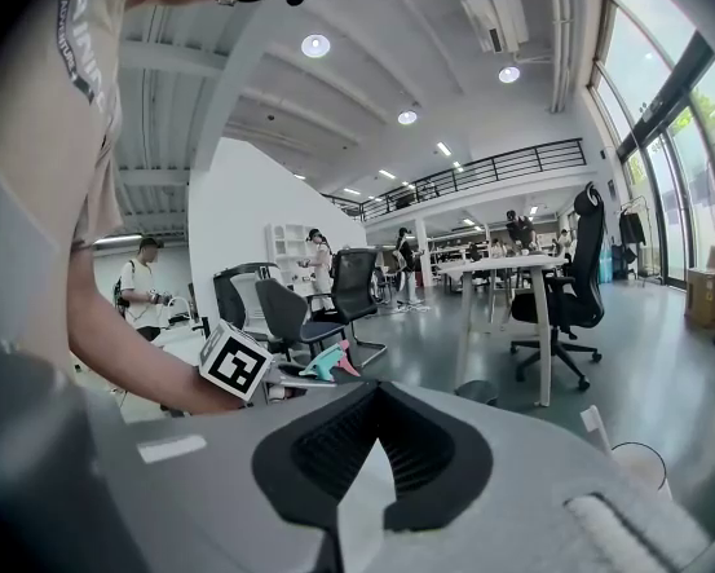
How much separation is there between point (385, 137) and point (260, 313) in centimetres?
689.3

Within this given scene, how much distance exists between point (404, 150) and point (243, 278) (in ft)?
23.48

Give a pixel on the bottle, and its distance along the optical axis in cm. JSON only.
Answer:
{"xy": [327, 366], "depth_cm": 30.1}

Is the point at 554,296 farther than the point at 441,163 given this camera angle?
No

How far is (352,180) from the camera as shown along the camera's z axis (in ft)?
24.10

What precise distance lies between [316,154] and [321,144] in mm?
533

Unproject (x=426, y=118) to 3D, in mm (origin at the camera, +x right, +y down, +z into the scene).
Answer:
(1962, -5196, 4676)

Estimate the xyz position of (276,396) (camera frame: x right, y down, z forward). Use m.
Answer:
(-0.108, 0.142, 0.228)

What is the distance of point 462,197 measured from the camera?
4434mm

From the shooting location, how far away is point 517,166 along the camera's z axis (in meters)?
3.53

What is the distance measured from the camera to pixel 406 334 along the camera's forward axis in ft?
7.06

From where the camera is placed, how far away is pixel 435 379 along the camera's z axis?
1169mm

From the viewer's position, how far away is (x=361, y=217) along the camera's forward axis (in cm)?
702.7

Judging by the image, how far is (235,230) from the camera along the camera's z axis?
259.9cm

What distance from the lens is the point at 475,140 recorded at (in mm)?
4128

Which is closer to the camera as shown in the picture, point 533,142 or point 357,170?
point 533,142

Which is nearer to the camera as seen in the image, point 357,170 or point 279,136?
point 279,136

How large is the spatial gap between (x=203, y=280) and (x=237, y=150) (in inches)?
91.53
